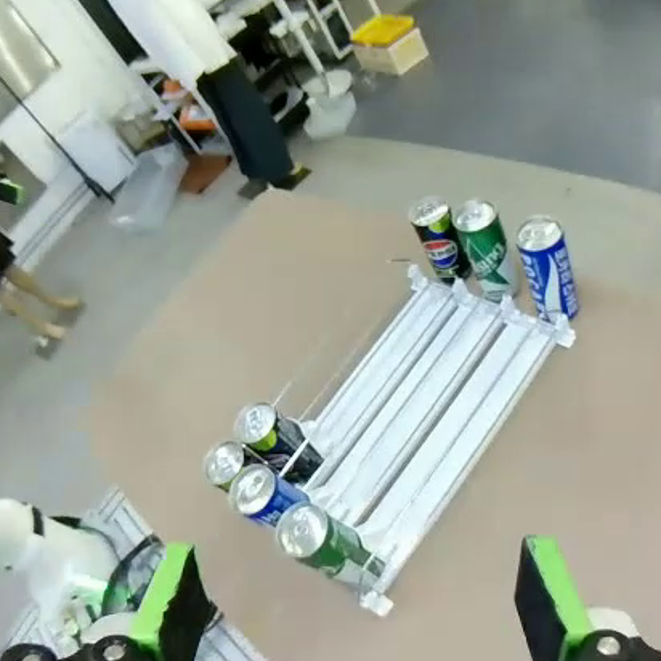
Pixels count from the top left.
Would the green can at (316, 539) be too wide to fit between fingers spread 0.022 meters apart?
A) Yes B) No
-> A)
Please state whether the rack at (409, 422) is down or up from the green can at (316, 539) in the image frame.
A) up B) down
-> A)
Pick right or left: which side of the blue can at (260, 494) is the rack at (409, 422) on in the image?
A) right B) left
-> A)
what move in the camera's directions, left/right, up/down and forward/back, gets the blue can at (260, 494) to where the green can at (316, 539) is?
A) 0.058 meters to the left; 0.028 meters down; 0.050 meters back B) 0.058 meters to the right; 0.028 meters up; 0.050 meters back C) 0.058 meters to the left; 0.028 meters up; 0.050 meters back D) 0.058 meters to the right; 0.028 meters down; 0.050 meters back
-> D)
